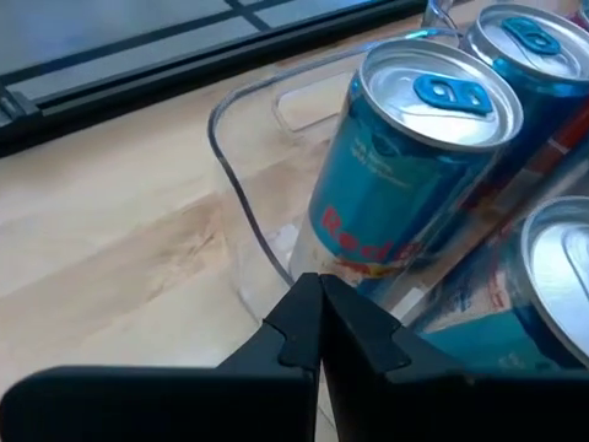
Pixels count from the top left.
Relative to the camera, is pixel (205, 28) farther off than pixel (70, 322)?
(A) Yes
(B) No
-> A
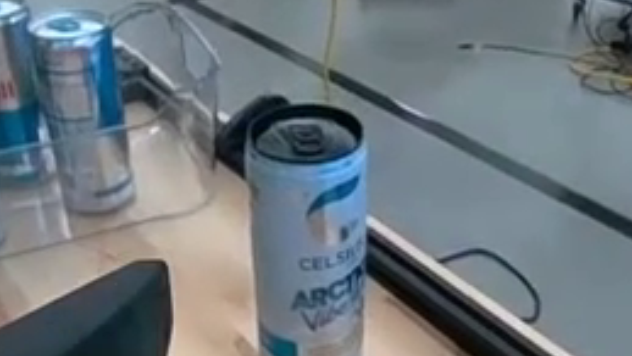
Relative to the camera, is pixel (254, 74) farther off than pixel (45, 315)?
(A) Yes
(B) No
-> A
